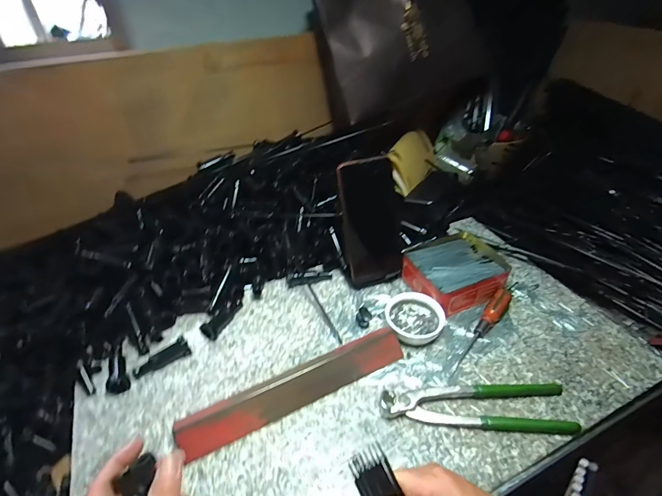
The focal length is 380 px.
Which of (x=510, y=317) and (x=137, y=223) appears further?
(x=137, y=223)

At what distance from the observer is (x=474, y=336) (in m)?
0.477

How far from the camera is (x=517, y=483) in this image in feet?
1.172

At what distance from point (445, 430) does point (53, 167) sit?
667 mm

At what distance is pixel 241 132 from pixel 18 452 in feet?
1.744

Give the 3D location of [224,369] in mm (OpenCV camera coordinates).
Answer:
(-127, 145, 451)

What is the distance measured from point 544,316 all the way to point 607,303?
0.113m

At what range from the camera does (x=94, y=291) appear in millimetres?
486

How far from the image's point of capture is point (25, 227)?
0.608m

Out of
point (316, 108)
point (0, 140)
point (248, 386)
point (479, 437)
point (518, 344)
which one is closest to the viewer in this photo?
point (479, 437)

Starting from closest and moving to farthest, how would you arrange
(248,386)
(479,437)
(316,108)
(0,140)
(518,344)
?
(479,437) → (248,386) → (518,344) → (0,140) → (316,108)

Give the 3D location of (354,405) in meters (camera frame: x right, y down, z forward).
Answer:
(0.026, 0.173, 0.415)

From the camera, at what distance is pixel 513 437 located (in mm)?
387

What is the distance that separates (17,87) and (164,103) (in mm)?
190

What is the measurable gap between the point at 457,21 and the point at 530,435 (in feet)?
2.117

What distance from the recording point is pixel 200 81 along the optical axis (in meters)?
0.612

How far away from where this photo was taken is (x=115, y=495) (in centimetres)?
28.0

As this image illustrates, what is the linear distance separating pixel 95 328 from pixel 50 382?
0.073 meters

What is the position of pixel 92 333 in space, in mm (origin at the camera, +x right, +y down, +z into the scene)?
(-294, 105, 465)

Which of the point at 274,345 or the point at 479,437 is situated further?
the point at 274,345

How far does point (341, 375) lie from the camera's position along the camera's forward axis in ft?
1.412

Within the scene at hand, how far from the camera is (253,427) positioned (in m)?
0.393

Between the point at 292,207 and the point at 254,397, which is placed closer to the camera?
the point at 254,397
